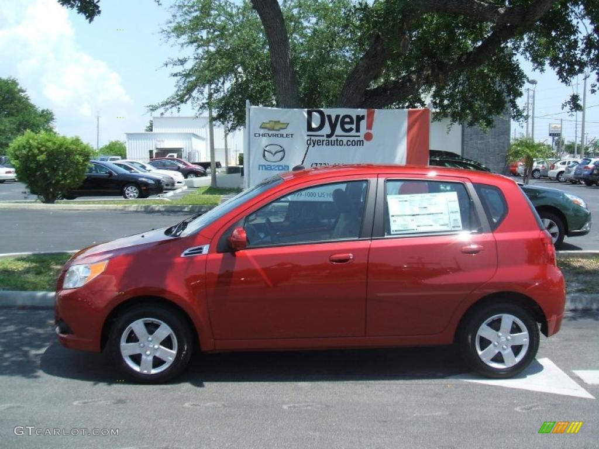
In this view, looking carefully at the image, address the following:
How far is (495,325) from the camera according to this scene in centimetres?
485

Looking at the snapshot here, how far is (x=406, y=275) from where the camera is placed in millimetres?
4672

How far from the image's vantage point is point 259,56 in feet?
63.8

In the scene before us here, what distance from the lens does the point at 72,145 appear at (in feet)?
59.2

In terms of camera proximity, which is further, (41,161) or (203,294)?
(41,161)

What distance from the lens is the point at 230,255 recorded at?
182 inches

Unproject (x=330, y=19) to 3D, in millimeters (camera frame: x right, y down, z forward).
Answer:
(1032, -6782, 19703)

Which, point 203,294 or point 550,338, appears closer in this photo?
point 203,294

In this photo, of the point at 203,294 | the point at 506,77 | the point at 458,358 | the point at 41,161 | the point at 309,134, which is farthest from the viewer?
the point at 41,161

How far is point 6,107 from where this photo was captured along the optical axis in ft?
233

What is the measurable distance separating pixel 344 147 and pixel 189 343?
6.00 meters

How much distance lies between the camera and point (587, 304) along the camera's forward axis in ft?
23.0

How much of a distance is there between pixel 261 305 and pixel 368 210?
1136 millimetres

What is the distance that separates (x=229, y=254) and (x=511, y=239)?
225 centimetres

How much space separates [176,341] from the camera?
4.66 metres

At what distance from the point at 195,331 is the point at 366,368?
154 centimetres

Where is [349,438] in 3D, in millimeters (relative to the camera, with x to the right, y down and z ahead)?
(326, 1394, 3895)

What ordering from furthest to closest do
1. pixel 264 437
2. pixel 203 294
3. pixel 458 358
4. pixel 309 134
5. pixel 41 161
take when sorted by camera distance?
1. pixel 41 161
2. pixel 309 134
3. pixel 458 358
4. pixel 203 294
5. pixel 264 437

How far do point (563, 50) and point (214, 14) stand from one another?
12.2 metres

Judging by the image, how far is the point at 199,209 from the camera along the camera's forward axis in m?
17.9

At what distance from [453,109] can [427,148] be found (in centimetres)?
565

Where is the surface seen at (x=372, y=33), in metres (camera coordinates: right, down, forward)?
(1.39, -3.60, 11.27)

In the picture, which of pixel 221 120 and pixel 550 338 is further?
pixel 221 120
